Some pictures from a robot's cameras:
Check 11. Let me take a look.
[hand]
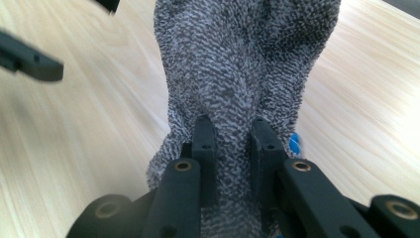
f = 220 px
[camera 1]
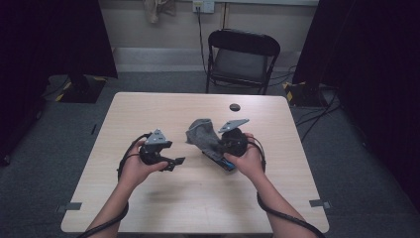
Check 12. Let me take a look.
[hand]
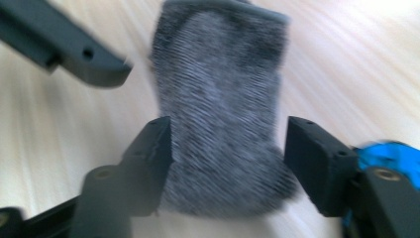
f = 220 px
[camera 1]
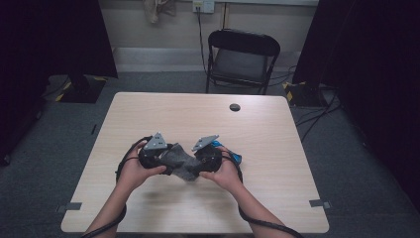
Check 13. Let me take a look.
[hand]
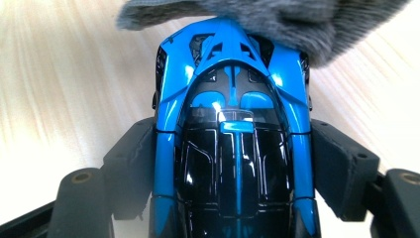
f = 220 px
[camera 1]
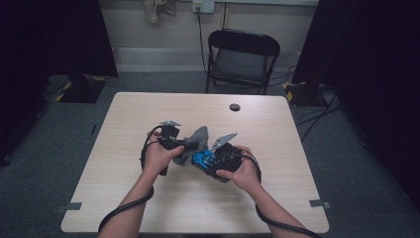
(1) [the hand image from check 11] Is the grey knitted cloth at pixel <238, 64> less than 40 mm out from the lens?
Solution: no
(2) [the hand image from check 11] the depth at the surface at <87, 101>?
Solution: 238 mm
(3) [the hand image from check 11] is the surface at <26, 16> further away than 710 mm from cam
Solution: no
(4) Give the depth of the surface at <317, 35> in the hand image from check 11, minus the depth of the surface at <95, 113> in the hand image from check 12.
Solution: -80 mm
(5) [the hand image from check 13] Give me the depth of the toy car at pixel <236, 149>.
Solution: 73 mm
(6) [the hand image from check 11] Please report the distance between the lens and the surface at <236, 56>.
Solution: 83 mm
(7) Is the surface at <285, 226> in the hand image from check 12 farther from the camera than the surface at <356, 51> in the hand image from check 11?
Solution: no
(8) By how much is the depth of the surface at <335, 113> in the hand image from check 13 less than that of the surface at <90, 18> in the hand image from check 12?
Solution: 57 mm
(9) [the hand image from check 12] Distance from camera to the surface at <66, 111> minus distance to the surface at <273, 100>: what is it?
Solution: 23 mm
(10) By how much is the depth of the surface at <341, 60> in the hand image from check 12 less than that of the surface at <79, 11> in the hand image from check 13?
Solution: 31 mm
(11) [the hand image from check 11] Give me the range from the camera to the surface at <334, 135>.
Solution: 215 mm
